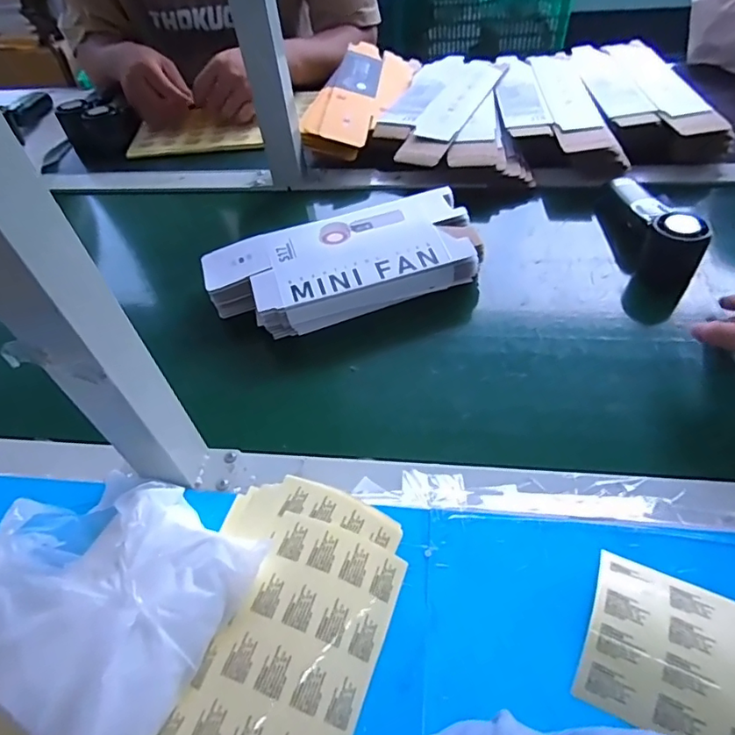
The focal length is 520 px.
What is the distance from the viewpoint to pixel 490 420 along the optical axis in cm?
45.2

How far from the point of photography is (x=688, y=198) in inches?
26.81

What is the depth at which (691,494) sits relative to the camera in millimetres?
395

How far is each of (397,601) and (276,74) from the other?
56.6 cm

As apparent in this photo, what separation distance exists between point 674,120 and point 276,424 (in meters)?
0.614

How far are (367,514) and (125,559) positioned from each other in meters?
0.162

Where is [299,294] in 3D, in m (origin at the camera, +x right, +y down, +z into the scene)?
(-0.066, -0.071, 0.507)

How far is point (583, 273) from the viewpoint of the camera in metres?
0.560

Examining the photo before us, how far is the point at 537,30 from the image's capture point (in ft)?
7.260

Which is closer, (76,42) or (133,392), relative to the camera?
(133,392)

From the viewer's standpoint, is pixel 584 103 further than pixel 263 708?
Yes

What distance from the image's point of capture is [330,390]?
494 millimetres

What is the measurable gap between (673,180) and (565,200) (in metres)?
0.140

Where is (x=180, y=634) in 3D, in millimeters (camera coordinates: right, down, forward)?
(-111, 158, 307)

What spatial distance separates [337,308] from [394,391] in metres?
0.102

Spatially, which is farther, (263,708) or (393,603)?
(393,603)

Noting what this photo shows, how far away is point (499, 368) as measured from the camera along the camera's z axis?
48.7 cm

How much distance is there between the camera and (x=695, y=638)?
312 millimetres

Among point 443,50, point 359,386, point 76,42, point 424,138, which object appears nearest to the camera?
point 359,386

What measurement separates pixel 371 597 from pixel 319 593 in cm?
3.5

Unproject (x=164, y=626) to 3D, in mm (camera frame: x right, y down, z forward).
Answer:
(-119, 152, 304)

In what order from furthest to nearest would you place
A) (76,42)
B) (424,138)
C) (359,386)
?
(76,42) > (424,138) > (359,386)

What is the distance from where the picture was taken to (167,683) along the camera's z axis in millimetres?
297
